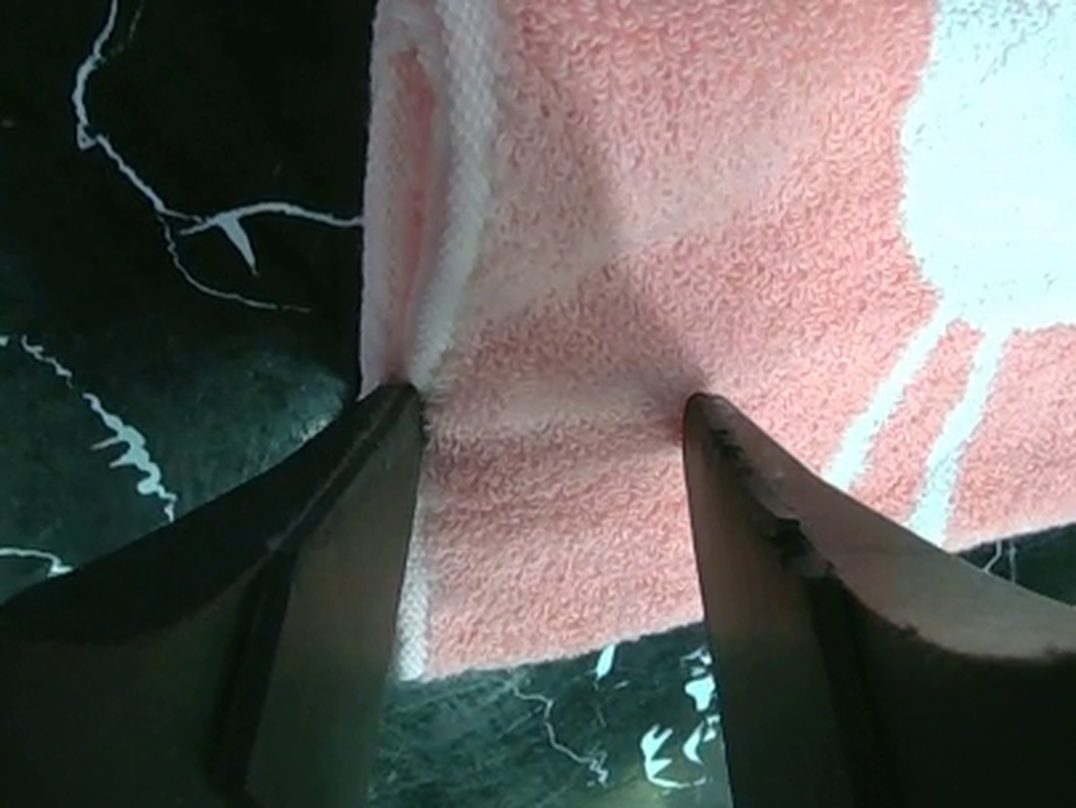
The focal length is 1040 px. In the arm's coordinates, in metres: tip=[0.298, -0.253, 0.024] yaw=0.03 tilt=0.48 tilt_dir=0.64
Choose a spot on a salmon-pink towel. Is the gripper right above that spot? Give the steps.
Salmon-pink towel: pixel (1008, 192)
Going straight down, the gripper lands at: (546, 415)
Gap right in the picture ~ 0.066 m
Gap up in the picture ~ 0.029 m
Picture right, in the arm's axes = (cos(yaw), sin(yaw)) = (cos(0.03), sin(0.03)) = (1.000, 0.030)
Picture up, in the arm's axes = (-sin(yaw), cos(yaw)) = (-0.030, 1.000)
Move = gap right * picture right + gap up * picture up = 0.066 * (1.000, 0.030) + 0.029 * (-0.030, 1.000) = (0.065, 0.031) m
Goal = tip + move = (0.298, -0.253) + (0.065, 0.031) = (0.363, -0.222) m
Distance to move = sqrt(0.065**2 + 0.031**2) = 0.072 m
Lined up (within 0.02 m)? 0.072 >= 0.02, so no
